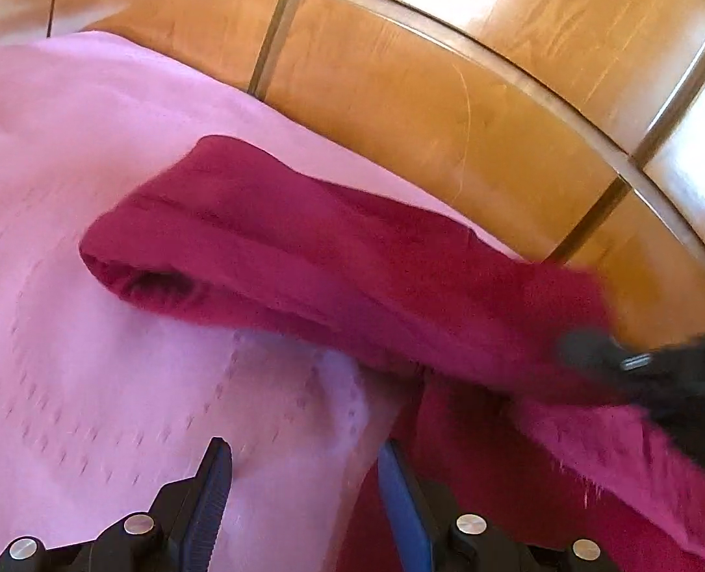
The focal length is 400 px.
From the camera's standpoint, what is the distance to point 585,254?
0.404 m

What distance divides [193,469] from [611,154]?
1.458 feet

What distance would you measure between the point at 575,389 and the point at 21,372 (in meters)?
0.219

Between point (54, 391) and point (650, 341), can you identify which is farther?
point (650, 341)

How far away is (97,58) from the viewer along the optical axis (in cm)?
32.0

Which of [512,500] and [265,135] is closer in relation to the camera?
[512,500]

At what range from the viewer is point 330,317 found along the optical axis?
145mm

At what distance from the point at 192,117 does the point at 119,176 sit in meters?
0.121

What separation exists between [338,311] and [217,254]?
0.049 m

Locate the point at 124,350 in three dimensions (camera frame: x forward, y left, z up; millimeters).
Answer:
(127, 83, -21)

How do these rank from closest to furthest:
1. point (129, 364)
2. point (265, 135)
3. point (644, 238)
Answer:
point (129, 364) < point (265, 135) < point (644, 238)

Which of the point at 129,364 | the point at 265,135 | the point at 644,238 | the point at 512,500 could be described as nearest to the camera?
the point at 129,364

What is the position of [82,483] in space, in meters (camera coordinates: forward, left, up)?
(0.090, 0.082, -0.058)

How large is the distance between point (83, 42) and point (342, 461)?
1.724 ft

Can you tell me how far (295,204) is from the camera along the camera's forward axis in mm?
173

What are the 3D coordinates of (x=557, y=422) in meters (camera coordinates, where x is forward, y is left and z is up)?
(0.197, -0.119, -0.072)

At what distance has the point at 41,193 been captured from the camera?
160mm

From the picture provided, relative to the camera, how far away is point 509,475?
16.0 cm

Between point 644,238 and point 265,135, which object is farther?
point 644,238

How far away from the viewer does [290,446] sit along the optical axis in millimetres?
130

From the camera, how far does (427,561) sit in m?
0.064

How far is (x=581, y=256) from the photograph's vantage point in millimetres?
407
